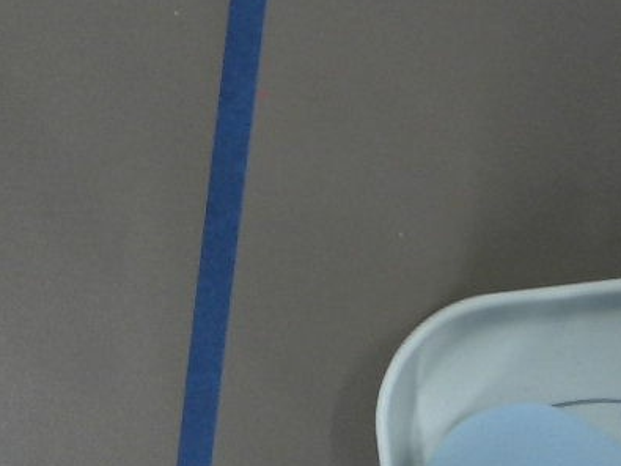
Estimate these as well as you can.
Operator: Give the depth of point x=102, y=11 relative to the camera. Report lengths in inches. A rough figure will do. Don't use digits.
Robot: Eight inches.
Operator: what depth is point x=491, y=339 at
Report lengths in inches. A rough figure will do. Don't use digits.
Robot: Eight inches.
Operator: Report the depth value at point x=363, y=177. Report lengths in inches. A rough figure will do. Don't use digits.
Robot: Eight inches.
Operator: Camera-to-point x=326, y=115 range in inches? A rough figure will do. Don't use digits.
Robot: Eight inches.
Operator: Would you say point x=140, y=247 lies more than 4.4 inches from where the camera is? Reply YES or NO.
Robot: YES.
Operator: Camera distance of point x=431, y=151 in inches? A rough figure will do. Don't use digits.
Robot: Eight inches.
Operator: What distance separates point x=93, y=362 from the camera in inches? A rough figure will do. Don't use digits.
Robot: Eight inches.
